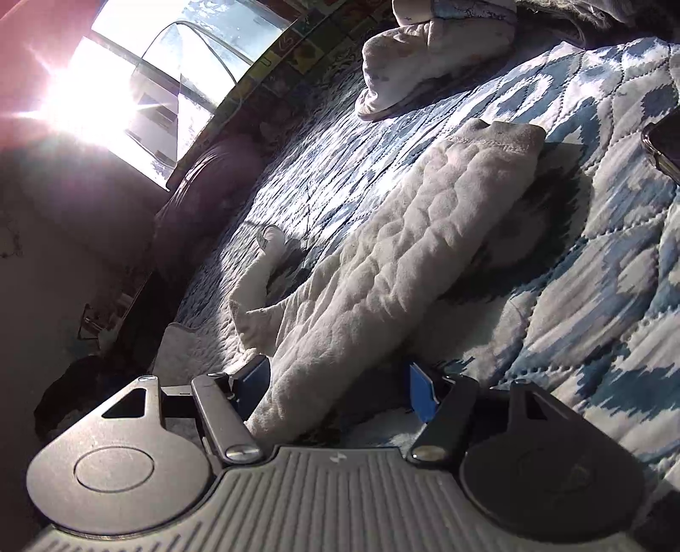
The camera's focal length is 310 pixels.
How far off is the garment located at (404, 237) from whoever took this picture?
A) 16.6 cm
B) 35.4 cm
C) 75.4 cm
A

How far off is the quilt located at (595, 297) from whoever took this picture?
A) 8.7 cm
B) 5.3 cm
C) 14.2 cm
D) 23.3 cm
A

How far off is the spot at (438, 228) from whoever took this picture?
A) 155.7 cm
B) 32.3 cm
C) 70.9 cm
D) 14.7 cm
D

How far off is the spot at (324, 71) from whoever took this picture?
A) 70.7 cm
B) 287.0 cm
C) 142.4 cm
C

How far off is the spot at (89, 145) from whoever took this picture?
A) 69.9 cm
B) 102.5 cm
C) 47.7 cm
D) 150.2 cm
D

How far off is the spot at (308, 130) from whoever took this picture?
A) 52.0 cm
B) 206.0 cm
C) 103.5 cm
C

